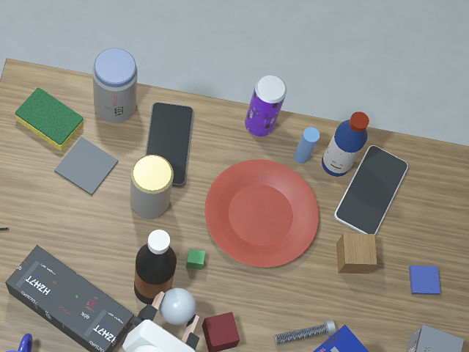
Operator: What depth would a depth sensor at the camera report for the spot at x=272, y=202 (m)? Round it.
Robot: 1.5 m
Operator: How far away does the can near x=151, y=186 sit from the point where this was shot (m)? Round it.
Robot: 1.4 m
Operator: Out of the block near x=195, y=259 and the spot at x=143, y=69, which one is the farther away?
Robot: The spot at x=143, y=69
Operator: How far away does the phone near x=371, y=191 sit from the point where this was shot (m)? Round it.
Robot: 1.5 m
